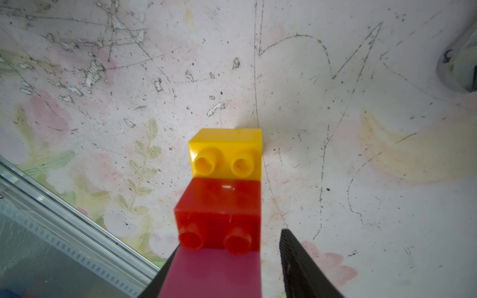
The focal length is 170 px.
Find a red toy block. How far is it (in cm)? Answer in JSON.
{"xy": [217, 208], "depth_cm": 6.1}
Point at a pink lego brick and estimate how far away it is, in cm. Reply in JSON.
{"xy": [207, 273], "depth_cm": 5.8}
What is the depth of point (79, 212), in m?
0.28
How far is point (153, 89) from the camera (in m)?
0.18
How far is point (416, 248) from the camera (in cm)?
21.3
